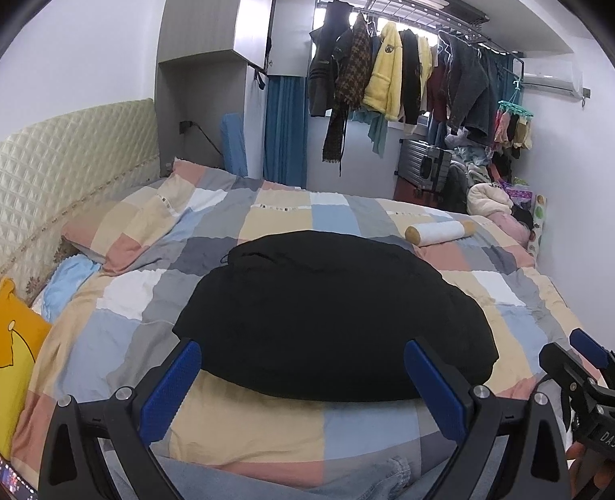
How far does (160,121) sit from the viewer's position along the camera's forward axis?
112.3cm

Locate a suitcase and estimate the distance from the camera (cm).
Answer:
[422, 163], 189.7 cm

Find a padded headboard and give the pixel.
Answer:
(56, 179)

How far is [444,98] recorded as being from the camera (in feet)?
4.68

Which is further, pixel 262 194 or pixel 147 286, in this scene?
pixel 262 194

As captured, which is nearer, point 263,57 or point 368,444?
point 368,444

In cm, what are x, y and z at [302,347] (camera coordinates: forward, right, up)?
(30.0, -0.7, -12.4)

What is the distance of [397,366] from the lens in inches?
11.63

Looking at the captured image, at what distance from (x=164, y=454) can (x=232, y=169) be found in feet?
4.30

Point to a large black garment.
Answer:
[330, 317]

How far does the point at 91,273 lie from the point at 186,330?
0.51 metres

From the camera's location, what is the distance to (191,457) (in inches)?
8.74

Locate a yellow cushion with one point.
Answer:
(5, 356)

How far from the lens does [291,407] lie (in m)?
0.33

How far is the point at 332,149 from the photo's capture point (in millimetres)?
1614

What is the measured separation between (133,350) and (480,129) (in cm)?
211.3

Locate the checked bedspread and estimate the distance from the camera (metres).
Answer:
(118, 333), 0.378 metres

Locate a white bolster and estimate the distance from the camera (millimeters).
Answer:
(440, 230), 818 millimeters

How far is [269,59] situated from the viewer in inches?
68.55

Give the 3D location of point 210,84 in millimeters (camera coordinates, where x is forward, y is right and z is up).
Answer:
(1298, -639, 1125)

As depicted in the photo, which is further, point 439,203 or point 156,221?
point 439,203

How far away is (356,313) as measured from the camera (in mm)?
337

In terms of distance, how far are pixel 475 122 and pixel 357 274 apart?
1725 millimetres
